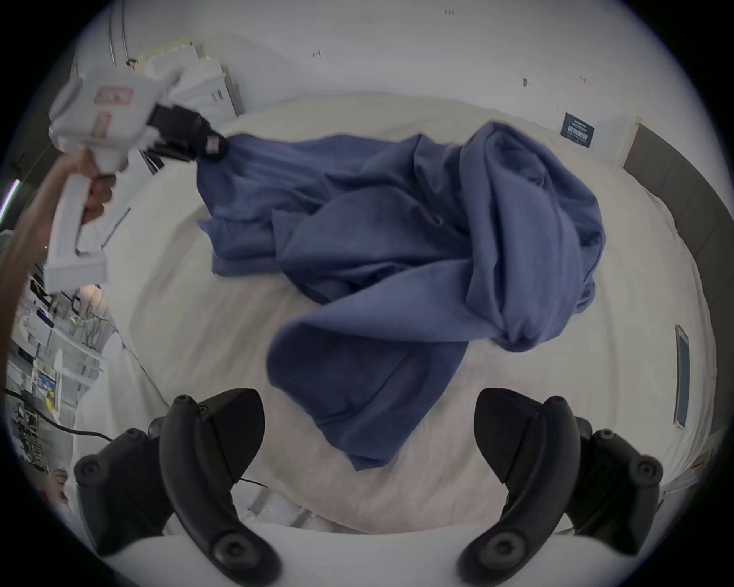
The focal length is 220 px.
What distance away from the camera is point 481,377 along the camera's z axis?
0.398 feet

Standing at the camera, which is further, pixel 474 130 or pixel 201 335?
pixel 474 130

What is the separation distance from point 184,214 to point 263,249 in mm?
235

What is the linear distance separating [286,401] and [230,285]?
11.3 centimetres

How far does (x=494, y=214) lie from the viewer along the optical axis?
4.28 inches

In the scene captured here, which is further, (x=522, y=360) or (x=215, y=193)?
(x=215, y=193)

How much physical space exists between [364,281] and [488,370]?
10.6 centimetres

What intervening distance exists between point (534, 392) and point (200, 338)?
25.8cm

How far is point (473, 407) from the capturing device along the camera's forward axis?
0.369 ft

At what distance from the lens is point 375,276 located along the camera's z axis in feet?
0.51

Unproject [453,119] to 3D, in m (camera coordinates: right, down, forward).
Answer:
(0.201, -0.401, 0.369)

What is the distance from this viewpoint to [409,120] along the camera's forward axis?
0.36 meters

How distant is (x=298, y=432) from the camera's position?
4.41 inches

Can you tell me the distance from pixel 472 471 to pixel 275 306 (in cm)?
17.6

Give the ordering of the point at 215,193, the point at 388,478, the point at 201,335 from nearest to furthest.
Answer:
the point at 388,478 → the point at 201,335 → the point at 215,193

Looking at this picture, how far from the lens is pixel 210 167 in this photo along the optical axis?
0.600 feet

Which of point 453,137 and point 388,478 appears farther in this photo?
point 453,137

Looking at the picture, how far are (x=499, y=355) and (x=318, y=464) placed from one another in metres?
0.14

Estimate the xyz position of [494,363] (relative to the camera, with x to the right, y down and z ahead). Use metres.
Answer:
(0.085, 0.047, 0.125)

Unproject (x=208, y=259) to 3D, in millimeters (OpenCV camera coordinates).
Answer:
(-167, -37, 189)

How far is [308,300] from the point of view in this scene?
0.515 feet

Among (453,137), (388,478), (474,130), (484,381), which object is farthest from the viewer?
(474,130)

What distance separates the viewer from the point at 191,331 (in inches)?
5.88
